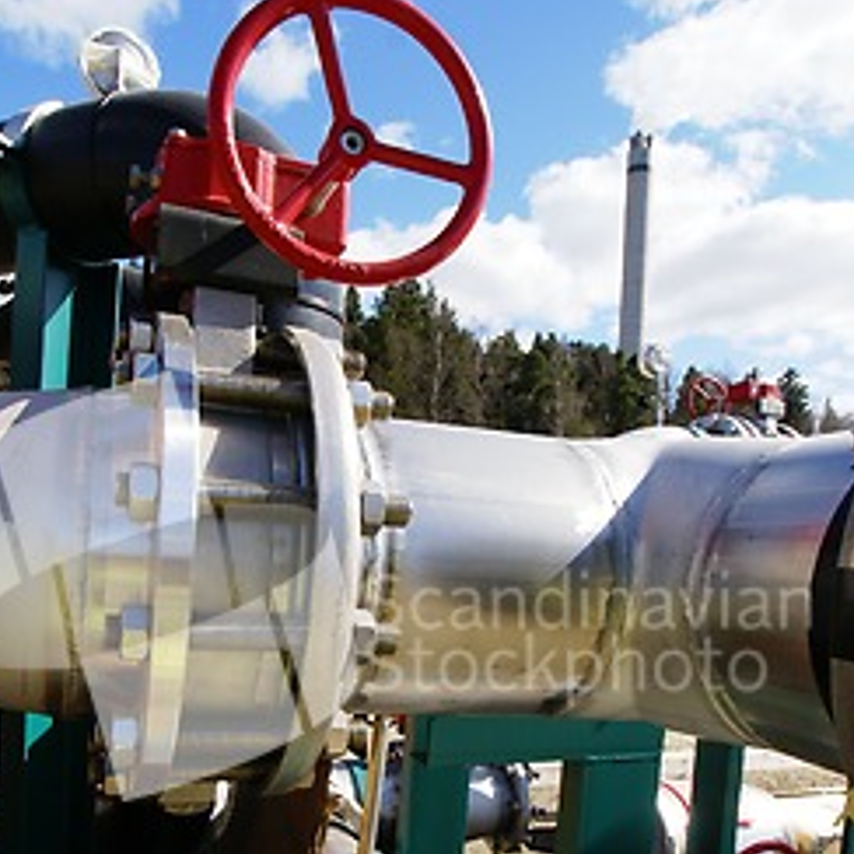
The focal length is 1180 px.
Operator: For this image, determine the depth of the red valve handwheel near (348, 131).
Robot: Looks like 125.2 cm.
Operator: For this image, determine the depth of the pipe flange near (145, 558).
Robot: Looks like 100.4 cm.
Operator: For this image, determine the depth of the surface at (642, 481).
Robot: Looks like 134.8 cm.
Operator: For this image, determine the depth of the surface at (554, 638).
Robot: Looks like 128.3 cm.
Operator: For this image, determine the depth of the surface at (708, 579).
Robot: Looks like 125.0 cm.
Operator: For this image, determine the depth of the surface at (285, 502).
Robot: Looks like 105.2 cm.
